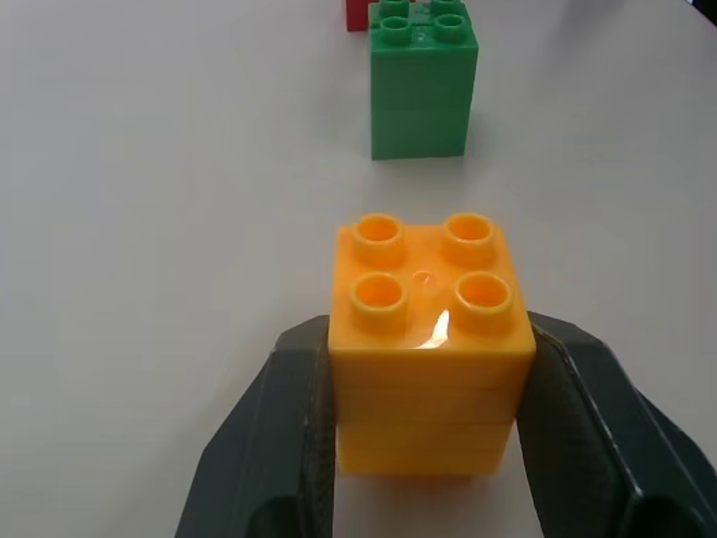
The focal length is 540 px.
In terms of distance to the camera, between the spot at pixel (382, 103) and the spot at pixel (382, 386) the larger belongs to the spot at pixel (382, 103).
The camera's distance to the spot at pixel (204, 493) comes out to 6.0 centimeters.
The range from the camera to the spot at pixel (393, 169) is 17.5 centimeters.
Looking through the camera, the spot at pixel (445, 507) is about 9.3 centimeters away.
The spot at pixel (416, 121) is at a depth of 17.0 centimeters.
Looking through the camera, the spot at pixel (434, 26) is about 15.8 centimeters away.
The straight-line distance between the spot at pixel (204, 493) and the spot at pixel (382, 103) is 13.3 centimeters.
